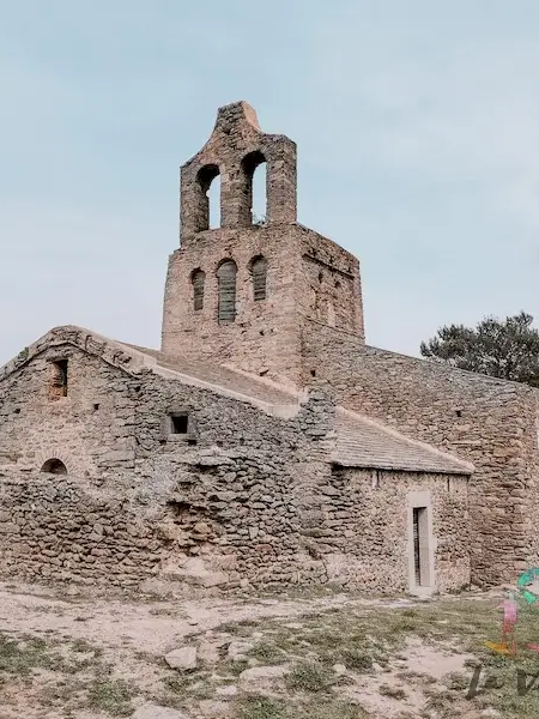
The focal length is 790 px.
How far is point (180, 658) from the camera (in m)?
7.254
